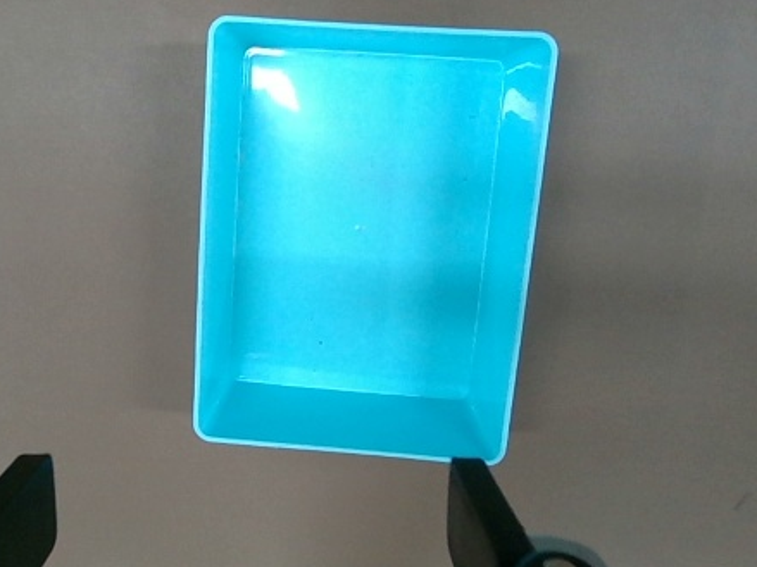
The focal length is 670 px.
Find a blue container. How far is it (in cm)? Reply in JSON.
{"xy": [375, 154], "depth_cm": 57.3}
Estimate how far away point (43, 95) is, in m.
0.582
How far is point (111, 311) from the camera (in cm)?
61.5
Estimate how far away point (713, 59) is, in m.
0.542
